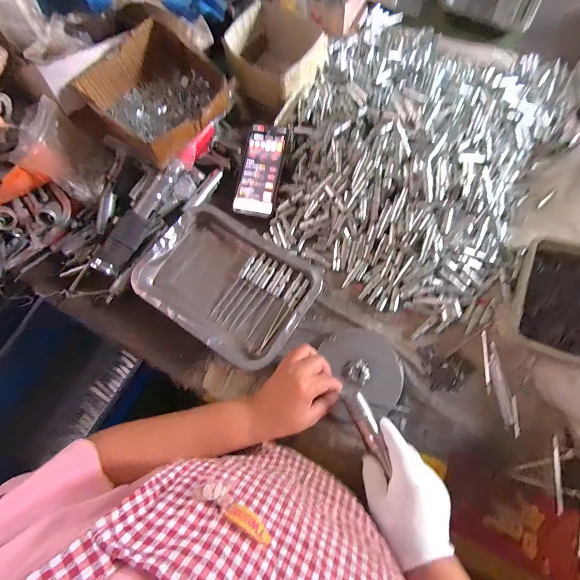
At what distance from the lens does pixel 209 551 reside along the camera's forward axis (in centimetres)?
19.8

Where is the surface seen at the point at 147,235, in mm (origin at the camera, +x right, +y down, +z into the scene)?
(-236, -90, 487)

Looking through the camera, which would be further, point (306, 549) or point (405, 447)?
point (405, 447)

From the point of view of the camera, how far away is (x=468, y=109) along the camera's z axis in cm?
47.1

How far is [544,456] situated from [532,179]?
43.1 centimetres

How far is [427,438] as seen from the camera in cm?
39.8

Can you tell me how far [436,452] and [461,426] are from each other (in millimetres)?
49

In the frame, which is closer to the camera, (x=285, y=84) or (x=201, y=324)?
(x=201, y=324)

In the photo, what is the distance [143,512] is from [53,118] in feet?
1.686

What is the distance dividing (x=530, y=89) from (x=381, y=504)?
72.0 cm

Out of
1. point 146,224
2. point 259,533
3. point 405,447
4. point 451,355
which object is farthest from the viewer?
point 146,224

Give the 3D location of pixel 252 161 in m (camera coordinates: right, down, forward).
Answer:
(-0.066, -0.224, 0.512)

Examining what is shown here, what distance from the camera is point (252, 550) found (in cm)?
21.1

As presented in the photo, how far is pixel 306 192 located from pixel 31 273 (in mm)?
484

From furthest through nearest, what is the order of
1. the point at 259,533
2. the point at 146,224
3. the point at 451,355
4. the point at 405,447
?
1. the point at 146,224
2. the point at 451,355
3. the point at 405,447
4. the point at 259,533

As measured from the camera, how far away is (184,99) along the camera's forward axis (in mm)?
495

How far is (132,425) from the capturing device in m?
0.371

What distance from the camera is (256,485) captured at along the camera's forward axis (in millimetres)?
268

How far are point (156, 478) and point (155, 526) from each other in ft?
0.140

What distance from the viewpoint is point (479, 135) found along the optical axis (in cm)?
46.0

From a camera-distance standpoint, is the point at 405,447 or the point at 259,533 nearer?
the point at 259,533

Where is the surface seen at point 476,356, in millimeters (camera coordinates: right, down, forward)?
(274, 98, 433)

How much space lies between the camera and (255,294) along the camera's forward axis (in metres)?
0.469
